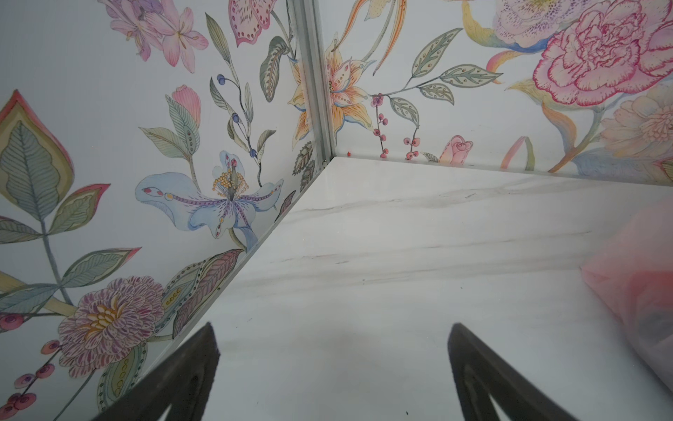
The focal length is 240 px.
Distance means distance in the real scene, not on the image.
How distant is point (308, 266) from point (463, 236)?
0.667ft

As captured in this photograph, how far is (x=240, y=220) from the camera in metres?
0.38

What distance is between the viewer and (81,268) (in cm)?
21.2

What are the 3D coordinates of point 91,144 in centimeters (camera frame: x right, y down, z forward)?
(-21.2, -4.9, 20.7)

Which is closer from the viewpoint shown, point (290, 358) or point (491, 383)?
point (491, 383)

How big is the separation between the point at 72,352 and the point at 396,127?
538 millimetres

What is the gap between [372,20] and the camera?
40.9cm

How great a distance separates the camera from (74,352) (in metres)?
0.22

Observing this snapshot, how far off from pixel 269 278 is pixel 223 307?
0.186ft

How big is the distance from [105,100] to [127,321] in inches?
8.17

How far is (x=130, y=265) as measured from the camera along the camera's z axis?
0.25 meters

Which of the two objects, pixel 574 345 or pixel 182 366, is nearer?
pixel 182 366

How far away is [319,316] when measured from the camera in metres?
0.25

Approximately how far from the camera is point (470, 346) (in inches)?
3.06

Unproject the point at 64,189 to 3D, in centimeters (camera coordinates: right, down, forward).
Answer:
(-22.3, -1.2, 19.5)

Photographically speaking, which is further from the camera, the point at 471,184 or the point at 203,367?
the point at 471,184

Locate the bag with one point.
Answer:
(637, 281)

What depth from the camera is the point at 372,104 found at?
48.5 centimetres
